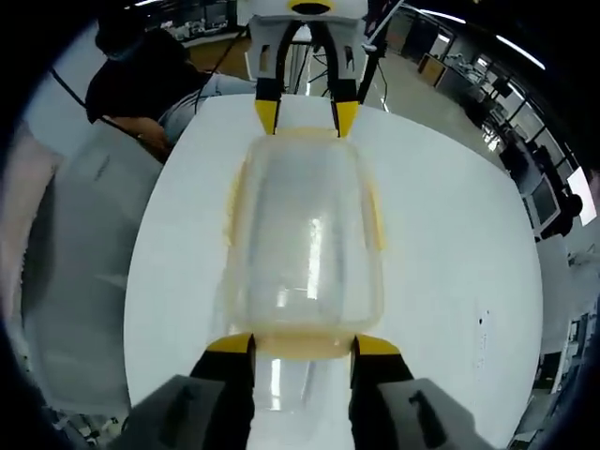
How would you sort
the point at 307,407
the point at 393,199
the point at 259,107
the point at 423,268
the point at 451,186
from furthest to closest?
the point at 451,186, the point at 393,199, the point at 423,268, the point at 307,407, the point at 259,107

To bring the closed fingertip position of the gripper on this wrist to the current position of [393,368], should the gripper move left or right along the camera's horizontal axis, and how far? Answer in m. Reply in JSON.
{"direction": "right", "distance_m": 0.029}

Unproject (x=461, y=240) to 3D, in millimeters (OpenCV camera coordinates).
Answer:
(299, -1, 280)

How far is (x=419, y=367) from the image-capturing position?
0.200m

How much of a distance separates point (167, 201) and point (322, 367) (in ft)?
1.047

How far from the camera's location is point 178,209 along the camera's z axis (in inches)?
9.79

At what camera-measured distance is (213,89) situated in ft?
2.042

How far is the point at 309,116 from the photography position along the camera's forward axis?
345 millimetres

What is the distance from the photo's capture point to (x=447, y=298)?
0.785ft

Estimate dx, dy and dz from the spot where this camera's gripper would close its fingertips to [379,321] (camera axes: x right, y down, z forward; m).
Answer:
(0.086, 0.045, 0.093)

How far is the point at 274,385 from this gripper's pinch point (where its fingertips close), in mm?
134

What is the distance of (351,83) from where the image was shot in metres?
0.133

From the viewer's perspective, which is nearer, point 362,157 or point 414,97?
point 362,157

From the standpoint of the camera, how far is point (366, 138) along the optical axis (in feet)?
1.108

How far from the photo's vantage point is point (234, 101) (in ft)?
1.161

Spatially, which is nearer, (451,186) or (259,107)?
(259,107)

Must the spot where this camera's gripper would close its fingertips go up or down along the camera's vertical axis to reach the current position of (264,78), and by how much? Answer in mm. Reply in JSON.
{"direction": "up", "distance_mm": 200}

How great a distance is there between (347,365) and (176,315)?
219 millimetres

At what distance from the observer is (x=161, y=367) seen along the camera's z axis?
170 millimetres

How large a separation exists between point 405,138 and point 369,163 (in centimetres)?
16.2

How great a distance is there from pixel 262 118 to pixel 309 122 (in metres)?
0.218

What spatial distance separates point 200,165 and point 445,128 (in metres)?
2.691

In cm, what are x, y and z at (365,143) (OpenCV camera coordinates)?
(12.1, -18.5, 33.0)

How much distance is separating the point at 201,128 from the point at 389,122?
1.382 feet

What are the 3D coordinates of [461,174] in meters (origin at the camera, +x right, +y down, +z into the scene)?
(0.400, -0.166, 0.353)

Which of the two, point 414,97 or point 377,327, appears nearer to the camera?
point 377,327

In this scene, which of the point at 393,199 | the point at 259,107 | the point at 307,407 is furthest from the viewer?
the point at 393,199
